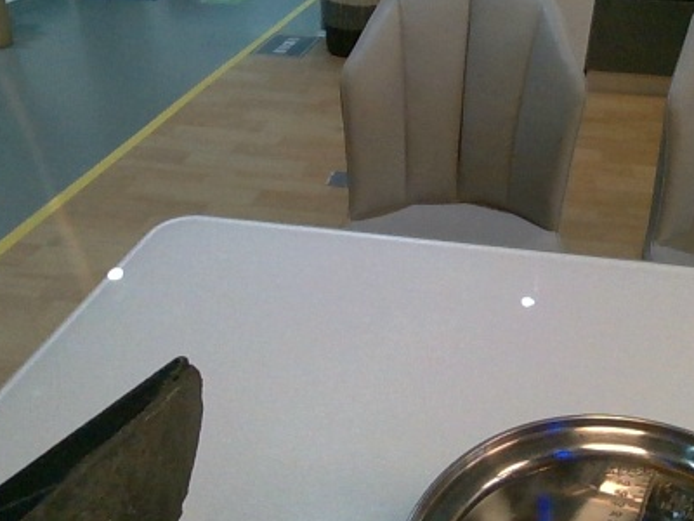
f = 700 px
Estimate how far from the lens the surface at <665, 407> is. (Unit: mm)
580 millimetres
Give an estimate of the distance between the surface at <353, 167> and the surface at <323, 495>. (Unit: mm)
979 millimetres
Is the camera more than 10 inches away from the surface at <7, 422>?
Yep
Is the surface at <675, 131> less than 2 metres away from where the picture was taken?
Yep
